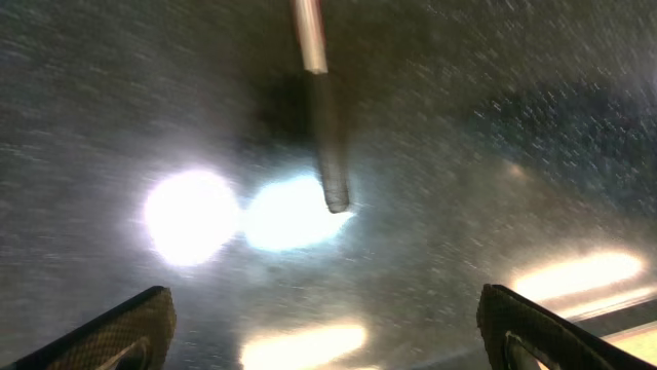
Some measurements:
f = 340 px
<question>How far ahead of the fingertips is the hammer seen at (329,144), measured along the gripper's pointing direction?</question>
<answer>110 mm</answer>
<question>wrist camera vertical offset from the gripper axis to the hammer</question>
<answer>up: 4 mm</answer>
